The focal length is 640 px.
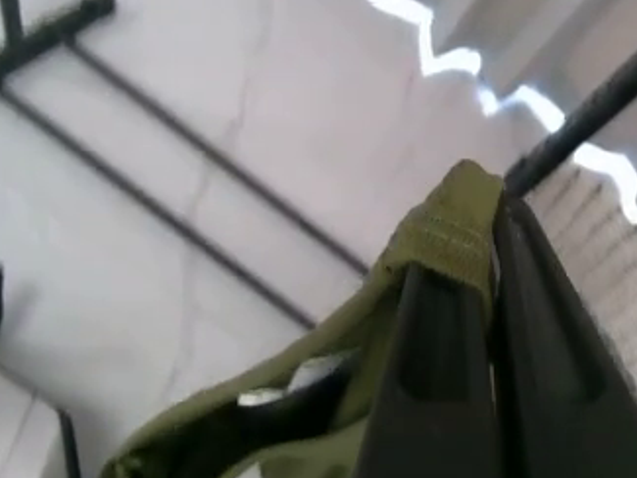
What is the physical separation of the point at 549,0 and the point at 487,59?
0.685ft

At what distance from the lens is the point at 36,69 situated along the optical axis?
1092 millimetres

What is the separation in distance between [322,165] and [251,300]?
29.7cm

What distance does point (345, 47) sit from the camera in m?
1.313

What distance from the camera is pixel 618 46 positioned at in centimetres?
116.0

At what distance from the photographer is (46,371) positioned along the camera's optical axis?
90.6cm

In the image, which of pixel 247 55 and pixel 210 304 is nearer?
pixel 210 304

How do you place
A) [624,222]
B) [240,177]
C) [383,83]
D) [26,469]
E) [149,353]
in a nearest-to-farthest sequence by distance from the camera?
[26,469] → [624,222] → [149,353] → [240,177] → [383,83]

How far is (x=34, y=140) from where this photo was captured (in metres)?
1.039

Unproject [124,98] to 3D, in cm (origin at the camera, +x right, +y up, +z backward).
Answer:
(-32.0, 23.7, -111.8)

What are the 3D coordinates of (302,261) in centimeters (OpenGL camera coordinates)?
(-2.2, -3.7, -108.2)

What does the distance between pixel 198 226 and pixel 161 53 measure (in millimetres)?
346

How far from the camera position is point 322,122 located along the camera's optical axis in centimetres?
121.6

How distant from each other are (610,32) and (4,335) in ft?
3.735

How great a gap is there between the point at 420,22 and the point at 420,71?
0.125m

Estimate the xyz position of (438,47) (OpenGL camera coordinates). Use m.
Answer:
(0.260, 0.416, -1.344)

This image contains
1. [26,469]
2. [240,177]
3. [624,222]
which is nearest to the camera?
[26,469]

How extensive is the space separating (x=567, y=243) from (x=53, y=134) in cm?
79.6

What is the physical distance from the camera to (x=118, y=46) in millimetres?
1159

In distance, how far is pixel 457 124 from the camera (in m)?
1.317

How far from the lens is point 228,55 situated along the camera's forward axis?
1.220 m

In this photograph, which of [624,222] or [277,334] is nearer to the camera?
[624,222]

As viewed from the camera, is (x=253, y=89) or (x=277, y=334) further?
(x=253, y=89)
